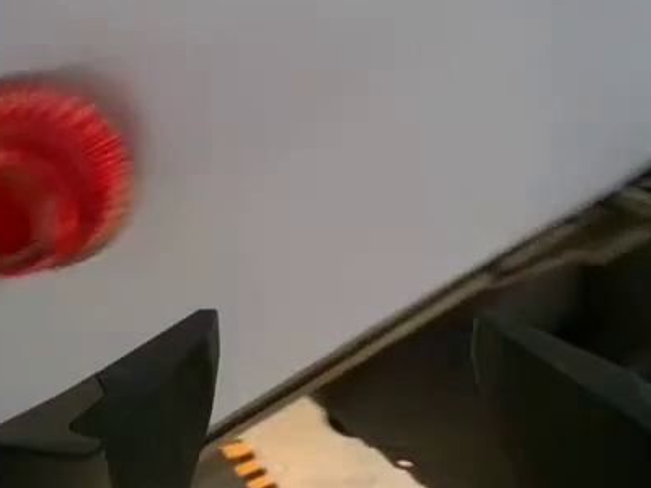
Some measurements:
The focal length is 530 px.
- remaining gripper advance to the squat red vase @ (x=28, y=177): 45 millimeters
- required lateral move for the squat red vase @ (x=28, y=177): Left
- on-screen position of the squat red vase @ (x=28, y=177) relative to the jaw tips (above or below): Above
